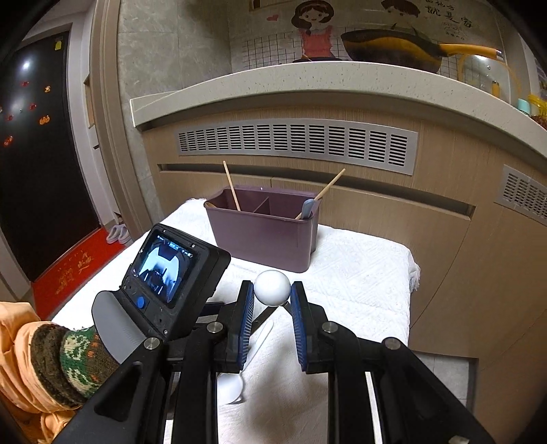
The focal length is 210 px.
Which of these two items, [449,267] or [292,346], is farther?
[449,267]

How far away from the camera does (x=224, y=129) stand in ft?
1.436

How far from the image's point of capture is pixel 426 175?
0.947 ft

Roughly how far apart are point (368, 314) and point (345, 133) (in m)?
0.299

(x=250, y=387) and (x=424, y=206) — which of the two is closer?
(x=250, y=387)

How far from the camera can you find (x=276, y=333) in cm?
25.6

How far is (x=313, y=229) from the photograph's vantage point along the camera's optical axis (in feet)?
1.086

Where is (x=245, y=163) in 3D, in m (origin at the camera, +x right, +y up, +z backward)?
(-0.062, 0.158, -0.464)

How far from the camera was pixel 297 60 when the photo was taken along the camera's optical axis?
27.81 inches

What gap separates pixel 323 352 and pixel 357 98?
367mm

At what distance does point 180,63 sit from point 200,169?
545 mm

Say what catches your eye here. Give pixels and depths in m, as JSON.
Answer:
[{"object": "white ball", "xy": [272, 287], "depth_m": 0.122}]

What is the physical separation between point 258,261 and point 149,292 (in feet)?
0.780

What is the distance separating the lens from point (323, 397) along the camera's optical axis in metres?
0.177

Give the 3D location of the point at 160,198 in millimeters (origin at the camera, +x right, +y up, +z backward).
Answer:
(-432, 127, -726)

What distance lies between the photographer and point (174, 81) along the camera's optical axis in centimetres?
61.3

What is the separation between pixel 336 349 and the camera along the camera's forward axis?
0.063 metres

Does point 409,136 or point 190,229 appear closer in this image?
point 409,136
